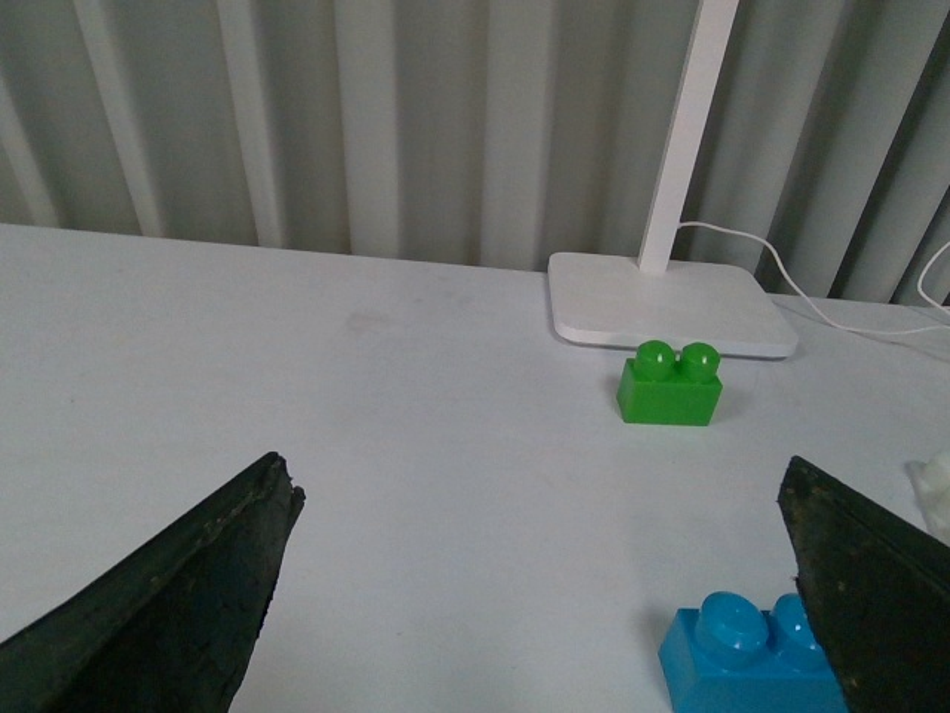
1. Suppose you drive the end effector forward by 2 inches. Would you still come up short of the blue brick at pixel (751, 660)? Yes or no?
yes
2. Lateral shift needed to align the end effector with the blue brick at pixel (751, 660)?
4.1 inches to the right
3. How much should the hand move up or down, in its own frame, to line up with the blue brick at pixel (751, 660)?
6.2 inches down
